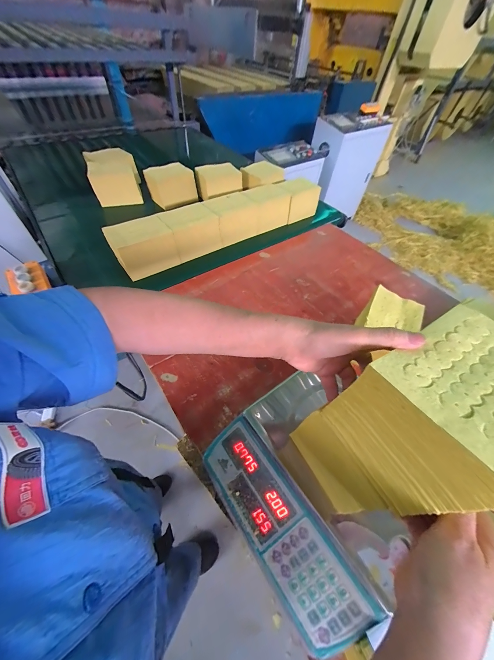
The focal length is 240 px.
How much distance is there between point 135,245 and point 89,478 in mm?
614

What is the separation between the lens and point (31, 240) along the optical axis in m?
0.943

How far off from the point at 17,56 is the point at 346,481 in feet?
5.802

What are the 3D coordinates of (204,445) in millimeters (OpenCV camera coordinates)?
(-84, 225, 474)

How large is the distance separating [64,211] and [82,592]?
107.1 centimetres

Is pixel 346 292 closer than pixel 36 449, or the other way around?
pixel 36 449

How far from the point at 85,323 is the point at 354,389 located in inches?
10.76

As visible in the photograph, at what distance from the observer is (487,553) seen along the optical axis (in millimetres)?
187

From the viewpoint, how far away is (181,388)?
1.767 ft

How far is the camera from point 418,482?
0.214m

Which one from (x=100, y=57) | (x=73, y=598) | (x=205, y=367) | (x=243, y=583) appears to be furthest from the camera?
(x=100, y=57)

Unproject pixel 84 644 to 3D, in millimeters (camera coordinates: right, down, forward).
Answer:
(-110, 213, 164)

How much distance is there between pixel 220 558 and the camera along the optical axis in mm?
1080

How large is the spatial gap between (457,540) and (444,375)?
4.99 inches

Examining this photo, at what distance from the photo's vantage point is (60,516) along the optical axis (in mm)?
183

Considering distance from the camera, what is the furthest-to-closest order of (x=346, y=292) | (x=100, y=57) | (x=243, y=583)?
(x=100, y=57) > (x=243, y=583) > (x=346, y=292)

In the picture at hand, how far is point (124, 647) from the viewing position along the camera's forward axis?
0.176 metres

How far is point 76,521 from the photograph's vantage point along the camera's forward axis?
0.188 metres

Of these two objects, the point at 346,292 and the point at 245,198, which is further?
the point at 245,198

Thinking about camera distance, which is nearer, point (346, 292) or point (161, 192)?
point (346, 292)

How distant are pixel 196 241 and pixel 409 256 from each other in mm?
2308

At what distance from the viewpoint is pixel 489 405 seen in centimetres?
19.0

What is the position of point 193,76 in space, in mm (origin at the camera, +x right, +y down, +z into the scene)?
(-427, -2018, 1931)
